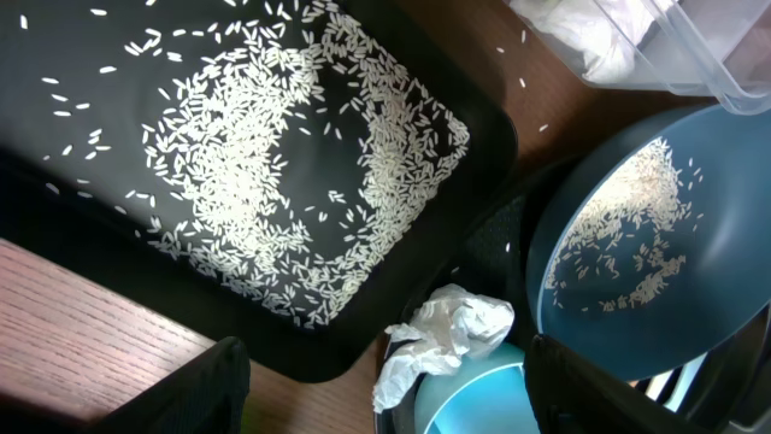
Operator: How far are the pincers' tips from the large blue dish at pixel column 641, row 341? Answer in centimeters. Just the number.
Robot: 28.9
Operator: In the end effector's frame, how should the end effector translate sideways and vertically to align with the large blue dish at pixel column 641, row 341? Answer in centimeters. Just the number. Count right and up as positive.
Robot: 19.5, -14.4
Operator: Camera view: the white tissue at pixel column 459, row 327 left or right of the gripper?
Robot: right
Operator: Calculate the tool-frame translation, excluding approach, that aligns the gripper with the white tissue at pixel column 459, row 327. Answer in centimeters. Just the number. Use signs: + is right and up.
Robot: 4.4, -9.3
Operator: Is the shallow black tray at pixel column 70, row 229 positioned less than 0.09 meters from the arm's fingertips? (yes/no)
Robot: No
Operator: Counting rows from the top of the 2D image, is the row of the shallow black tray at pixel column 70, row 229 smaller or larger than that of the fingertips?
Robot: Smaller
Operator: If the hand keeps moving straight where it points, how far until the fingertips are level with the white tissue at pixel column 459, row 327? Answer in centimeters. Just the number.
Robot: 11.6
